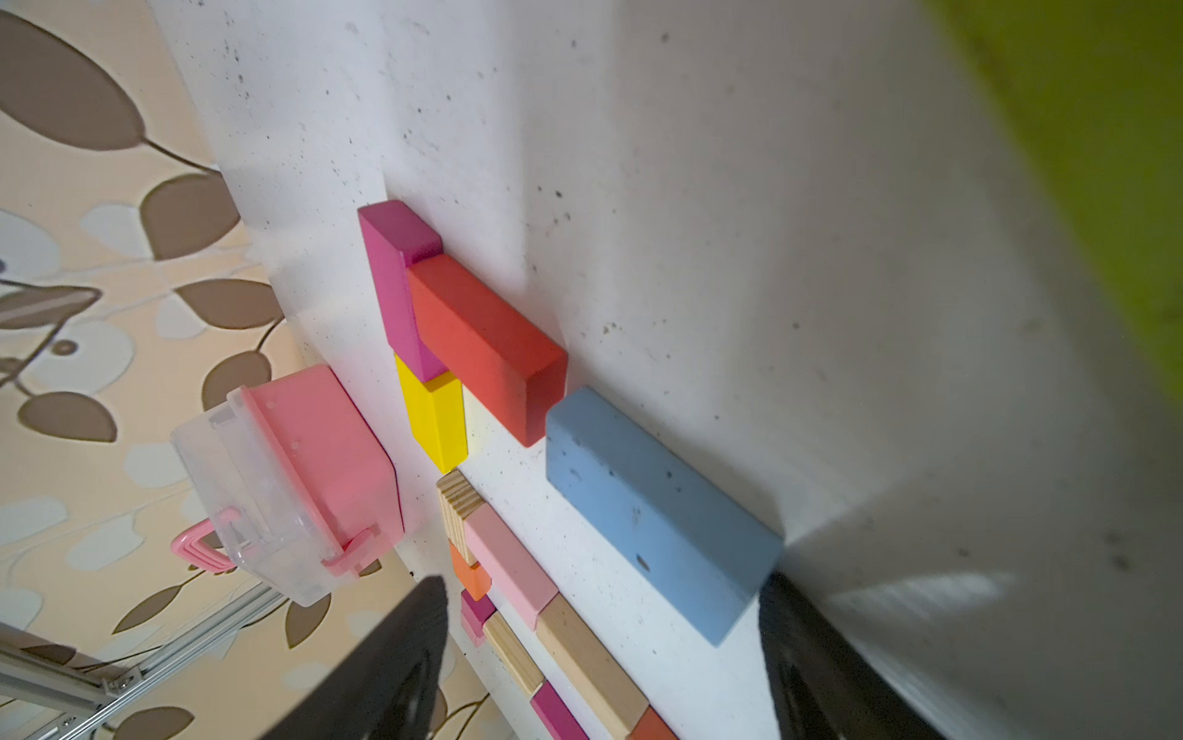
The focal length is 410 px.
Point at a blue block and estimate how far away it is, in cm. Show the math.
Pixel: (679, 530)
Edges: (546, 433), (754, 597)
Apparent span = sqrt((754 - 546)**2 + (597 - 433)**2) = 265 px
True span ~ 5.9 cm
Depth = focal length * true span / apparent span = 410 * 5.9 / 265 = 9.1 cm
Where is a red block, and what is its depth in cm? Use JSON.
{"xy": [495, 350], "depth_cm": 11.3}
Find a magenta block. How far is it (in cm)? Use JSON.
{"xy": [400, 240], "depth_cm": 13.5}
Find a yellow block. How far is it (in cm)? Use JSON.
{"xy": [433, 399], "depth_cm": 17.6}
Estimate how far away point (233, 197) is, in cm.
42.4
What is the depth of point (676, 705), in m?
0.16
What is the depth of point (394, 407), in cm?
28.9
